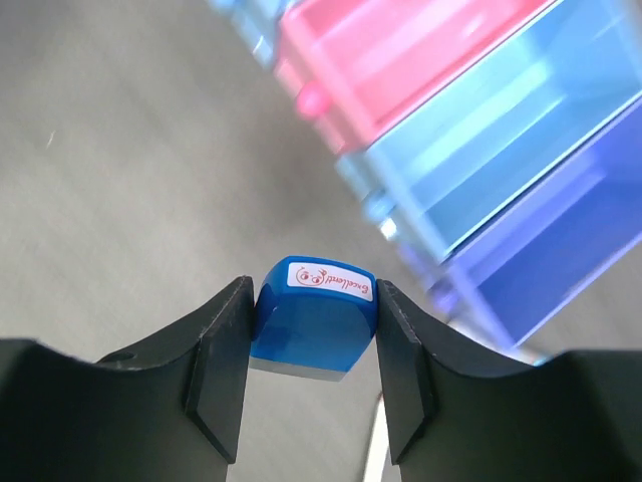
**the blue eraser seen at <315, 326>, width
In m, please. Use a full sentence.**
The blue eraser seen at <315, 326> is approximately 0.040 m in width.

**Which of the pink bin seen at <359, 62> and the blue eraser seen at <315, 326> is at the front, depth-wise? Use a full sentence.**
In the comparison between the pink bin seen at <359, 62> and the blue eraser seen at <315, 326>, the closer to the camera is the blue eraser.

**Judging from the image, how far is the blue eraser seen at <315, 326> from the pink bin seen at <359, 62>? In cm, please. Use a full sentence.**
The actual distance between the blue eraser seen at <315, 326> and the pink bin seen at <359, 62> is close to 19.5 cm.

